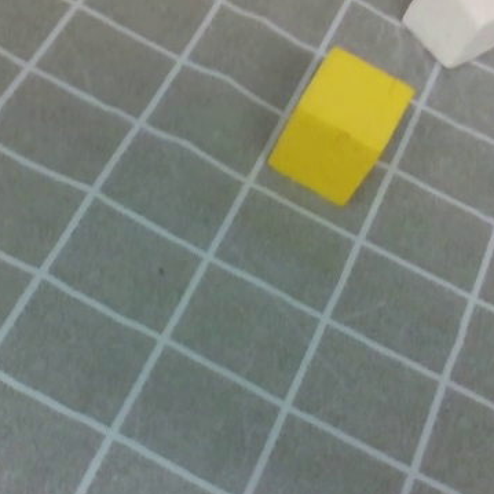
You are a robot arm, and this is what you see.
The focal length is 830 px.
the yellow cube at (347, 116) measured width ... 3.4 centimetres
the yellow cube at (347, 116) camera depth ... 30.6 centimetres
